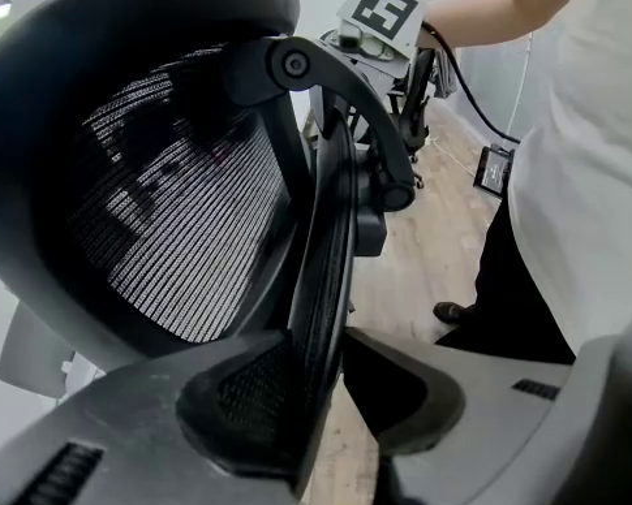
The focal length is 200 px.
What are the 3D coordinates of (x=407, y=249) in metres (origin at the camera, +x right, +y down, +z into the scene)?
(0.618, -0.014, 1.260)

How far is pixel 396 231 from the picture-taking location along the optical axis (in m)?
1.355

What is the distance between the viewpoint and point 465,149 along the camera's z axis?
1599 millimetres

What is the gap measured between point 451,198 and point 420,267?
708 millimetres

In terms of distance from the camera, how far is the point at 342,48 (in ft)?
0.517

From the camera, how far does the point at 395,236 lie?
1.335 metres

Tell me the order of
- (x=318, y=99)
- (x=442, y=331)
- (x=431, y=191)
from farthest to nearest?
1. (x=431, y=191)
2. (x=442, y=331)
3. (x=318, y=99)

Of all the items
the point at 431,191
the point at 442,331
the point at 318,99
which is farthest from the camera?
the point at 431,191

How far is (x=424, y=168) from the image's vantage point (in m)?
1.611

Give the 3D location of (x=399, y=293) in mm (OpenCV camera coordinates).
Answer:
(501, 255, 1132)

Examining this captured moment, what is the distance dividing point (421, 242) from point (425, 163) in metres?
0.956

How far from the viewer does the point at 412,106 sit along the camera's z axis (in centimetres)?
97.5

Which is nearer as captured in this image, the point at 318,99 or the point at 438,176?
the point at 318,99

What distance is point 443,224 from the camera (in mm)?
1271

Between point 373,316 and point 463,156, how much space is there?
181.8 centimetres

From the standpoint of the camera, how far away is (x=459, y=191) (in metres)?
1.369

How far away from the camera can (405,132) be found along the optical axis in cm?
110.2

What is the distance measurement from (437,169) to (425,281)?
45.27 inches

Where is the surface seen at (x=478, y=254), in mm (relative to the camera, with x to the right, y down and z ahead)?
(1080, 38, 1085)

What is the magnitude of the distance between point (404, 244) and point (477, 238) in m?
0.537

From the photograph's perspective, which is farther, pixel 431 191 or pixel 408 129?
pixel 431 191

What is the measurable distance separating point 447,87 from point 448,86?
0.053ft
